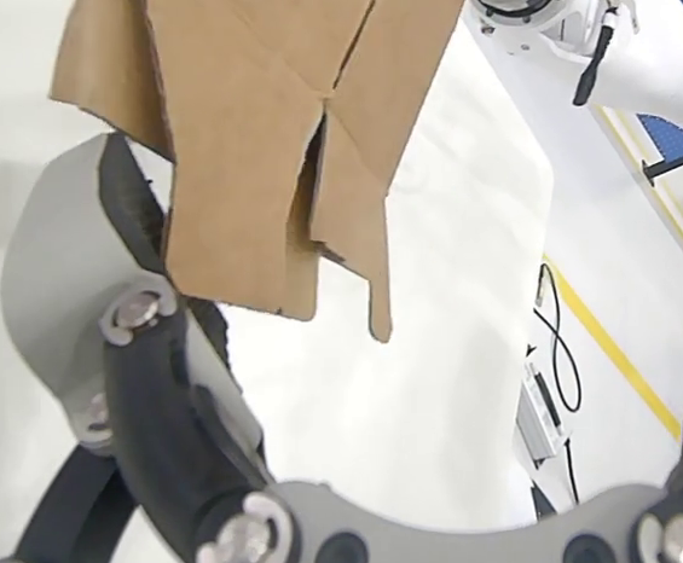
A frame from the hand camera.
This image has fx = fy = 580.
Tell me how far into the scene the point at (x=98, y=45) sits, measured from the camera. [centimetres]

The distance between the lens and the point at (x=98, y=45) is 10 cm.

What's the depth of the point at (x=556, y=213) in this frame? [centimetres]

From the viewpoint of this photo, the point at (x=556, y=213) is 215 cm away.

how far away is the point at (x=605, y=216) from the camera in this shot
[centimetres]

From where the picture was taken, the point at (x=605, y=216) is about 247 cm away.

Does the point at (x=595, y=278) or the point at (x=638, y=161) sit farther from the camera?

In terms of distance to the camera, between the point at (x=595, y=278) and the point at (x=638, y=161) the larger belongs to the point at (x=638, y=161).

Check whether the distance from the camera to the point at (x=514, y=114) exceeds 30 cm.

yes

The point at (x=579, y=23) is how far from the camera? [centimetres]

The depth of the point at (x=579, y=23) is 33 cm.

